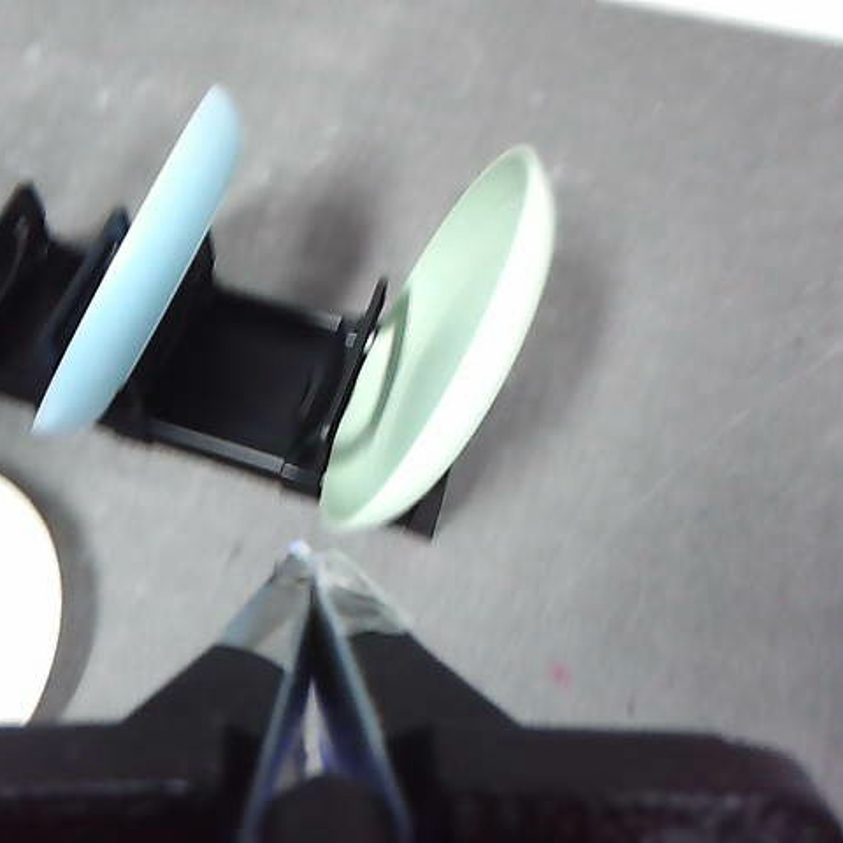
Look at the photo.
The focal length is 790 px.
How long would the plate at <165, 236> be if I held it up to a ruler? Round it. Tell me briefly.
close to 18 cm

